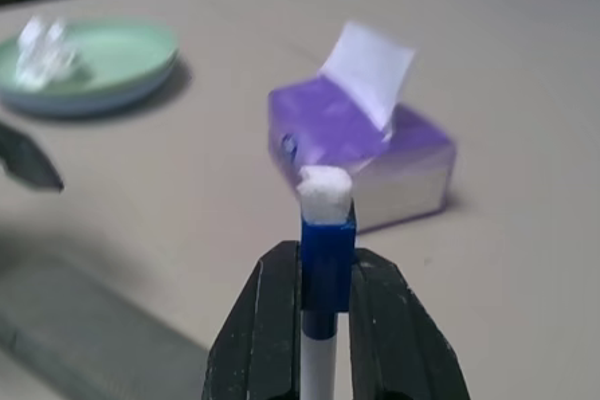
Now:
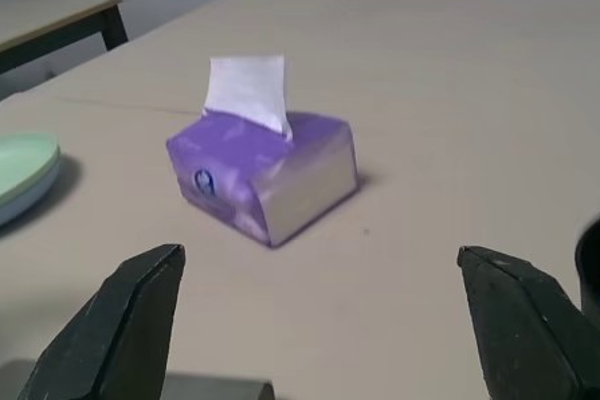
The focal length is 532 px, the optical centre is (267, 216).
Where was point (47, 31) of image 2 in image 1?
out of view
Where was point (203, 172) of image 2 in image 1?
[291, 138]
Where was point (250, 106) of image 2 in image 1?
[363, 89]
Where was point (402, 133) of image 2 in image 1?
[516, 166]
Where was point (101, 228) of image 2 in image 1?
[182, 151]
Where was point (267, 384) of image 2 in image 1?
hidden
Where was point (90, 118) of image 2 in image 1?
[220, 31]
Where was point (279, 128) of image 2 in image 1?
[382, 123]
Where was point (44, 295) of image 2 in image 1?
[107, 198]
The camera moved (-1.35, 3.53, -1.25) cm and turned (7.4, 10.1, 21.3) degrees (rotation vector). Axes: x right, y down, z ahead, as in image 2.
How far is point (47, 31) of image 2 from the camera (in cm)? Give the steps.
Match in image 1: out of view, so can't triangulate
Depth ≈ 132.4 cm
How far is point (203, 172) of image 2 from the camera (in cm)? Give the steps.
Match in image 1: (291, 138)
Lens distortion: small
Without the rotation = (291, 138) rotated by (-7.4, -10.1, -21.3) degrees = (182, 219)
Disparity in y = 219 − 172 = 47 px
Pixels from centre = 219 − 216 = 3 px
Depth = (focal length × move down − pixels from centre × move ahead) / disparity = (532 × 3.53 − 3 × (-1.25)) / 47 = (1877.96 − (-3.75)) / 47 = 1881.71 / 47 = 40.0 cm
